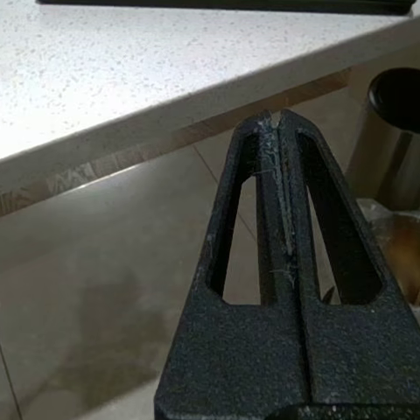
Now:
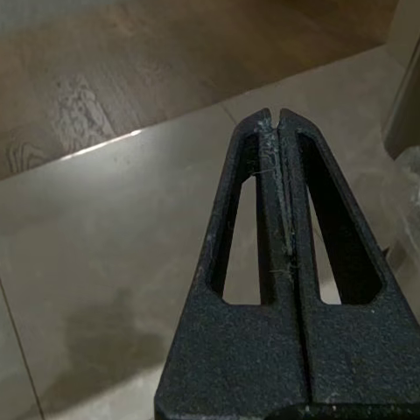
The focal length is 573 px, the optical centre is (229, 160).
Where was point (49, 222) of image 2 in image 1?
[35, 260]
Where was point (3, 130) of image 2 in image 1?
out of view
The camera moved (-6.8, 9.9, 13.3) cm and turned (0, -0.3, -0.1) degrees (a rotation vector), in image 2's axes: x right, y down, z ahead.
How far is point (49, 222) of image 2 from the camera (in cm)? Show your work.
Match in image 1: (35, 260)
Lens distortion: small
Corrected for the turn = (35, 260) rotated by (0, 0.3, 0.1) degrees = (38, 259)
Disparity in y = 259 − 222 = 37 px
Pixels from centre = 259 − 160 = 99 px
Depth = (focal length × move down − pixels from centre × move ahead) / disparity = (573 × 9.9 − 99 × 13.3) / 37 = (5672.7 − 1316.7) / 37 = 4356 / 37 = 117.7 cm
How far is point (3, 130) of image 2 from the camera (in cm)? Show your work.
Match in image 1: out of view, so can't triangulate
Depth by eye ≈ 135.0 cm
